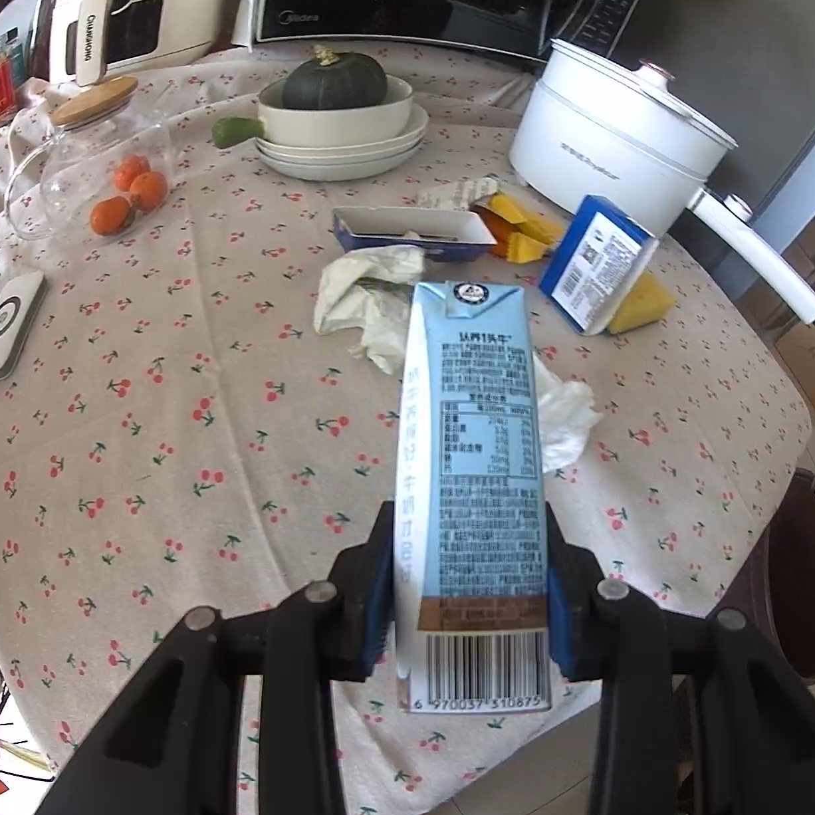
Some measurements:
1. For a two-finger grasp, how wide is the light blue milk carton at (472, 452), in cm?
That'd be about 3.9 centimeters.
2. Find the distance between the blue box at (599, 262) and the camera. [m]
0.258 meters from the camera.
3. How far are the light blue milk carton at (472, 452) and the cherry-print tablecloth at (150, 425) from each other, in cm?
It's about 19.5 centimeters.
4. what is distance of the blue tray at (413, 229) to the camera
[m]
It's 0.235 meters away.
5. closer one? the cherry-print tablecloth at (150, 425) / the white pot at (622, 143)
Going with the cherry-print tablecloth.
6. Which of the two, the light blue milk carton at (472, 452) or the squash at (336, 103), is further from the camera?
The squash is more distant.
